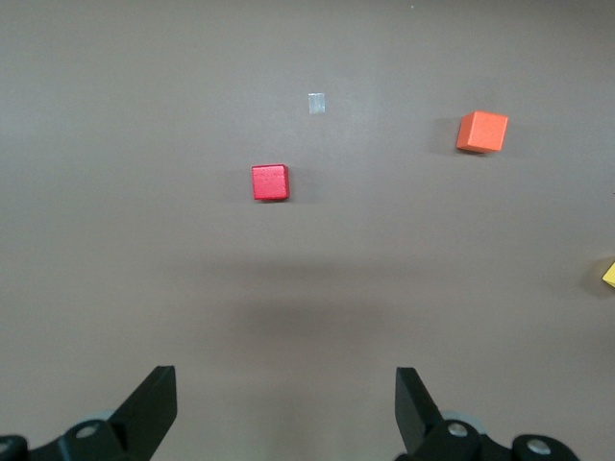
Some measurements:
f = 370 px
Would the tool's pointing direction hit within 0.05 m of the red block at (270, 178)? No
Where along the depth axis is the red block at (270, 178), counting from the camera? 0.537 m
